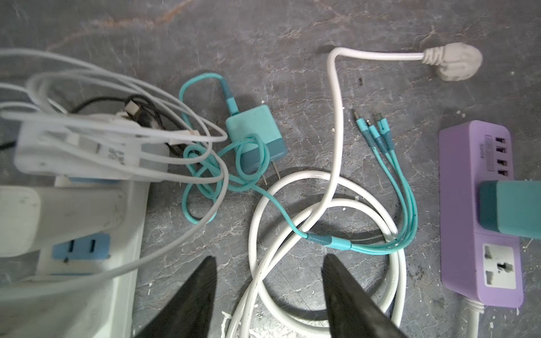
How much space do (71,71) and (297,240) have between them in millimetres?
246

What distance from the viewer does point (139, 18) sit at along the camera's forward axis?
0.611 ft

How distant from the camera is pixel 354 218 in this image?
188 mm

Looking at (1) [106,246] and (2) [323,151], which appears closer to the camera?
(1) [106,246]

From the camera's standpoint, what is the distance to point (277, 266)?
0.171m

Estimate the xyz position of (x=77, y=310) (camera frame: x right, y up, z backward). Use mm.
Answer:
(-104, -75, -101)

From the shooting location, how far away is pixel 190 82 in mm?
182

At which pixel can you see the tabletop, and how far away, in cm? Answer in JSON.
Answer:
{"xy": [293, 44], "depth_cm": 20.7}

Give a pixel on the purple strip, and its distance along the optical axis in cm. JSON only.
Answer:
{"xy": [459, 175], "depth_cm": 19.4}

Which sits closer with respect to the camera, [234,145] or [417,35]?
[234,145]

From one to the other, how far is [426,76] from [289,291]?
0.272 m

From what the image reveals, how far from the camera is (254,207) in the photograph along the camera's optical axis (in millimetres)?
175

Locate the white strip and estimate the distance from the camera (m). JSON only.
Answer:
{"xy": [81, 248], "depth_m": 0.127}

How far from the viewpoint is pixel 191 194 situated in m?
0.169

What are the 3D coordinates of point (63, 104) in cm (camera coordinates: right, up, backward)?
(-18.2, 4.5, -16.5)

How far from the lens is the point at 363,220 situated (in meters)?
0.189

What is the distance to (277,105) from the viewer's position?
0.194 meters

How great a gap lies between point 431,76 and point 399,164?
0.116 metres

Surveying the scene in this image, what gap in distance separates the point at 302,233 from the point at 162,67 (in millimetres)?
196

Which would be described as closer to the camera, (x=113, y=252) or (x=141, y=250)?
(x=113, y=252)
